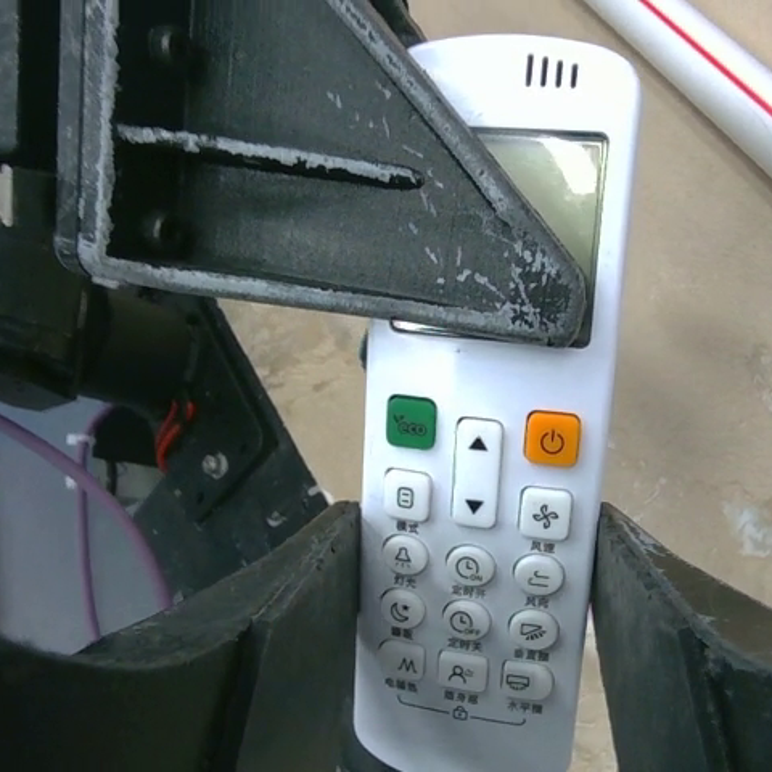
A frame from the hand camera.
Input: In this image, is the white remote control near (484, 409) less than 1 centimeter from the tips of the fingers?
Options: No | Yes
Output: No
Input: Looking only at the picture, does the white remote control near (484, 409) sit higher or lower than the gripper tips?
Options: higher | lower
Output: higher
